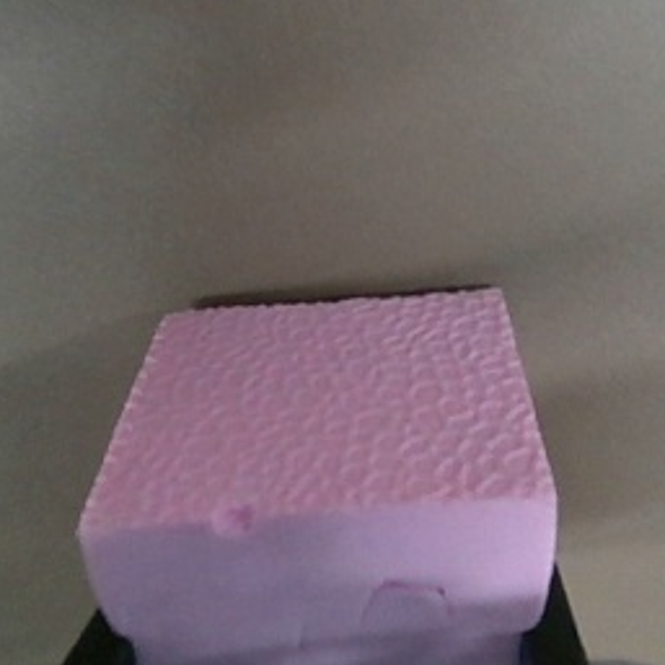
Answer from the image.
**Question:** For a two-finger grasp, how wide is the pink block near (324, 477)?
[a] 0.057 metres
[b] 0.029 metres
[c] 0.014 metres
[d] 0.007 metres
**Answer:** a

